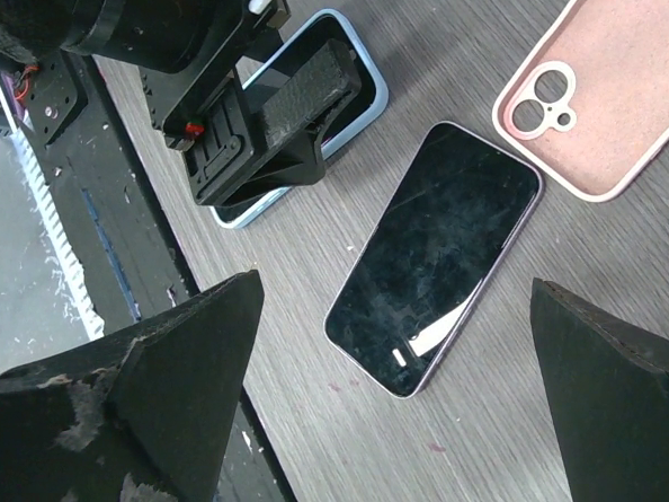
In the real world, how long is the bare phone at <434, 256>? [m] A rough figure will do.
0.15 meters
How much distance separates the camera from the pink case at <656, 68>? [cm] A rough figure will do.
22 centimeters
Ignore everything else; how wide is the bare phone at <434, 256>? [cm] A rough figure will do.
7 centimeters
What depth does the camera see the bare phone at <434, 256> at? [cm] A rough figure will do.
27 centimeters
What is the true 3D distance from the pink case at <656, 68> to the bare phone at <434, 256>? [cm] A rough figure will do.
14 centimeters
